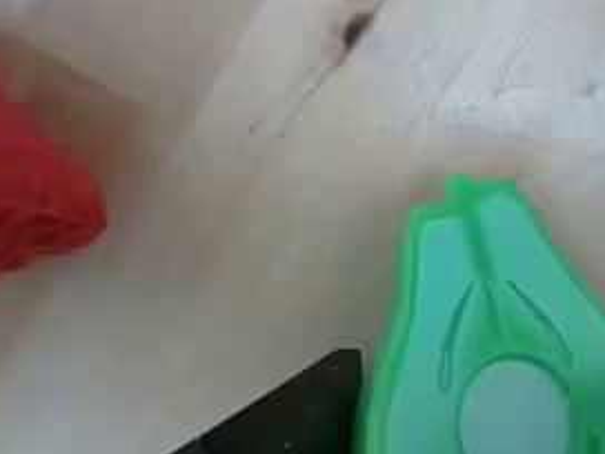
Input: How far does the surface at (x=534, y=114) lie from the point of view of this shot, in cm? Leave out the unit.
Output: 10.6
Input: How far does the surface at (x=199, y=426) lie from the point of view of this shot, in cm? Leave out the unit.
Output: 11.5
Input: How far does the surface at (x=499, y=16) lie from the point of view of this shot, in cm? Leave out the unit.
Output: 10.3
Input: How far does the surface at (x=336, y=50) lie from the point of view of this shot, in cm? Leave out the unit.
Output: 10.4
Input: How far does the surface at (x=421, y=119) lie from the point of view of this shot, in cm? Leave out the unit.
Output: 10.6
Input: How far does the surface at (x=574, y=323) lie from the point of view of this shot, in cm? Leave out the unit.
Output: 9.1
